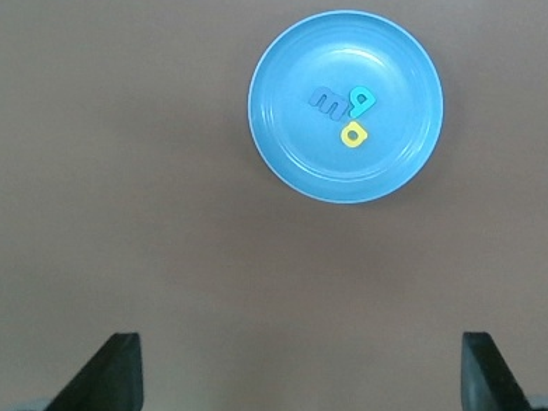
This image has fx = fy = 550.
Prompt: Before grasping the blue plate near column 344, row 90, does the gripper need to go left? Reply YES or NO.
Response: NO.

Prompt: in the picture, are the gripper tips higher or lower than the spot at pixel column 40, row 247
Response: Lower.

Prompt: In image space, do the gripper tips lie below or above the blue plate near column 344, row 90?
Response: Below.

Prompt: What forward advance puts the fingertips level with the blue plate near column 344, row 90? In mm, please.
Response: 409 mm.

